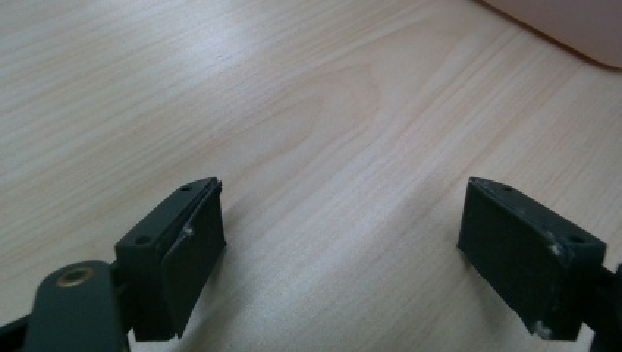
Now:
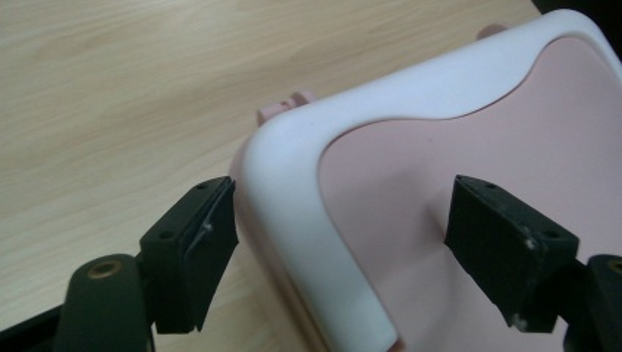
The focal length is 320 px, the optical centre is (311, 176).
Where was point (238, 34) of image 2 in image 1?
out of view
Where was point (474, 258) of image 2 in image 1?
on the gripper
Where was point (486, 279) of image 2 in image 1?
on the gripper
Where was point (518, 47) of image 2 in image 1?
out of view
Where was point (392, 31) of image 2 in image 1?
out of view
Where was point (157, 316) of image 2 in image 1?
on the gripper
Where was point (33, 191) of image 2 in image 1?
out of view
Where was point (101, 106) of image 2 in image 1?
out of view
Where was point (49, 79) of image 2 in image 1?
out of view
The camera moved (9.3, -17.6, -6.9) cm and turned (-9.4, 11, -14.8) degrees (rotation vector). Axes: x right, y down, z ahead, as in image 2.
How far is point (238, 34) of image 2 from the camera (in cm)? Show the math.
Match in image 1: out of view, so can't triangulate
Depth ≈ 28.9 cm
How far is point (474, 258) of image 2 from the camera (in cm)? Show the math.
Match in image 1: it moves with the camera, so can't triangulate
Depth ≈ 8.4 cm
